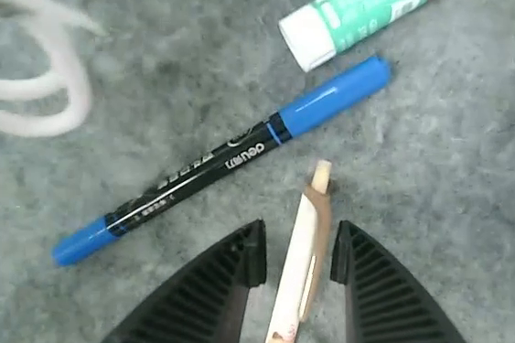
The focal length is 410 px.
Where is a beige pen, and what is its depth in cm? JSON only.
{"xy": [295, 283], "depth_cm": 14.8}
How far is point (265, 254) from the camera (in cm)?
13.0
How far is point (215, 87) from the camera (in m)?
0.153
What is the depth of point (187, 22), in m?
0.153
